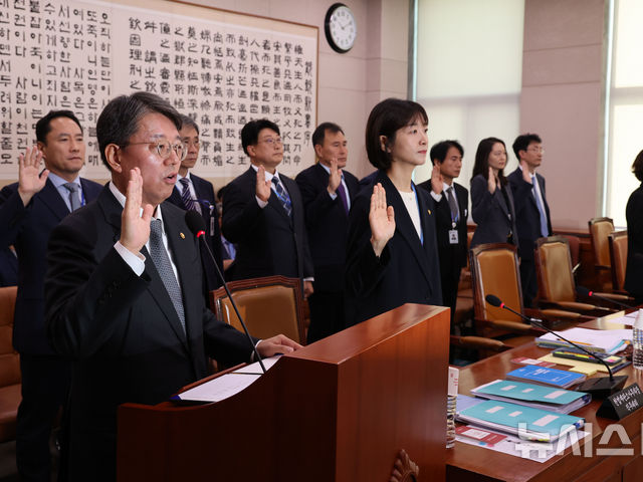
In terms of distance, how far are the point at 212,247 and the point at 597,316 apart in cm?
204

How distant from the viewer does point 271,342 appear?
1.53 meters

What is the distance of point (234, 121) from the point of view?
575 centimetres

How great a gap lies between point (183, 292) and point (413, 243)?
1.10 meters

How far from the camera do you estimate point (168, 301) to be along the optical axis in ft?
4.84

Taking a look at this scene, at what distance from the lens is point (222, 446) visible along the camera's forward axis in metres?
0.96

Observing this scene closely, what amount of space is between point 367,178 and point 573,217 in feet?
10.5

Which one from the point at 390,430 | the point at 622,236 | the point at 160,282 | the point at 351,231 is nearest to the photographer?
the point at 390,430

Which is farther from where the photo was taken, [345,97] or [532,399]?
[345,97]

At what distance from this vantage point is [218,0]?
5.58 m

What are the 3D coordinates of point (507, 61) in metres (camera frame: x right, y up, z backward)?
(1.82, 1.75, -6.61)

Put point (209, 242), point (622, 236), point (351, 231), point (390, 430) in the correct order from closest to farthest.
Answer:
point (390, 430) → point (351, 231) → point (209, 242) → point (622, 236)

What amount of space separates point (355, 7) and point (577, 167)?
2671 mm

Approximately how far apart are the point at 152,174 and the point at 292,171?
15.8 feet

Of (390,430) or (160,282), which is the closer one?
(390,430)

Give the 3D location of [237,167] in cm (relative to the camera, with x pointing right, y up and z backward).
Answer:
(-72, 63, -580)

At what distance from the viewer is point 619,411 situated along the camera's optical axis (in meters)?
1.69

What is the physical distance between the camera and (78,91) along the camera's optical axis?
186 inches

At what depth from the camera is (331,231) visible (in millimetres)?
4125

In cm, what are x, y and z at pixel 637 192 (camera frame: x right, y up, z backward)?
(187, 29, -398)

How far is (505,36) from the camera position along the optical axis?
661 cm

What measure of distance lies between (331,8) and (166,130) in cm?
530
